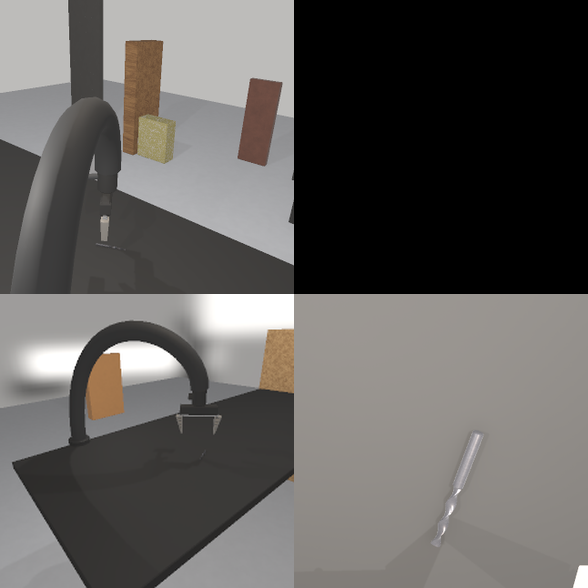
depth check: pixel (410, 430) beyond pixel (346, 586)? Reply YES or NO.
NO

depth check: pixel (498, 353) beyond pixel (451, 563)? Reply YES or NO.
NO

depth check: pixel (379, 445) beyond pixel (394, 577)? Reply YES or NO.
NO

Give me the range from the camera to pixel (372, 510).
around 21.1 centimeters

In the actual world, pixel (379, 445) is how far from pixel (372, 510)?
around 4.5 centimeters

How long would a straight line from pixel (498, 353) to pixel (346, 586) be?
around 18.3 centimeters

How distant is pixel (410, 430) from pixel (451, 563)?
around 10.2 centimeters

